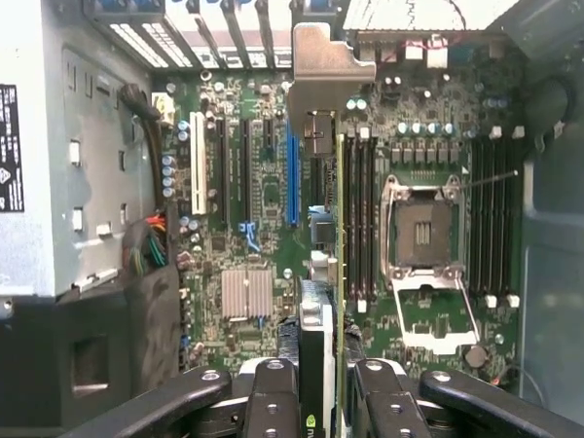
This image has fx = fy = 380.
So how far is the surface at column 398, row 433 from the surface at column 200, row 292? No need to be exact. I get 29 cm.
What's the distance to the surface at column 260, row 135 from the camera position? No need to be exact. Close to 34 cm.
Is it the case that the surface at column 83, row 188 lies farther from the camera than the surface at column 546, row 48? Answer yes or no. No.
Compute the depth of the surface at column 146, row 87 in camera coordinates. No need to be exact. It's roughly 32 cm from the lens.
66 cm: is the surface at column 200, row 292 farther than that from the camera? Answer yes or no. No.
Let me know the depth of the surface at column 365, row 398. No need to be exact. I'd say 9 cm.
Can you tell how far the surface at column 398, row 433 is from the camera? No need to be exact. It's roughly 7 cm from the lens.
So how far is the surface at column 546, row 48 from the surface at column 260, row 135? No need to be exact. It comes to 23 cm.
